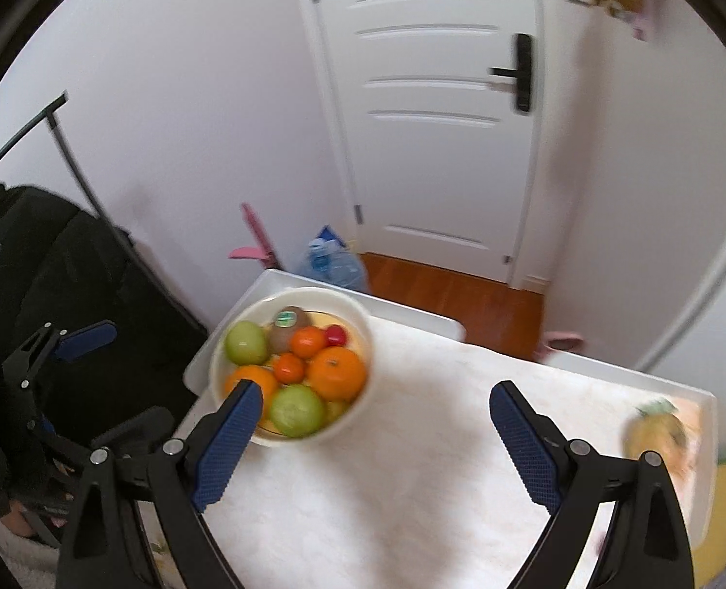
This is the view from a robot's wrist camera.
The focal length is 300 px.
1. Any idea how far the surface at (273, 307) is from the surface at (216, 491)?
approx. 31.5cm
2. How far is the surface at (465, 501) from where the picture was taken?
approx. 20.7cm
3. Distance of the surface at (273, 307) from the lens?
approx. 36.8cm
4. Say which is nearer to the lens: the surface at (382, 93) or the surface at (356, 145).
the surface at (382, 93)
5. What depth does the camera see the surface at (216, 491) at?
approx. 6.4cm
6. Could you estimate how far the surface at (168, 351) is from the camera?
approx. 51.5cm
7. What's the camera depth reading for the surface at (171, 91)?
approx. 49.5cm
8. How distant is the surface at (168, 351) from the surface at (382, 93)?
approx. 103.6cm
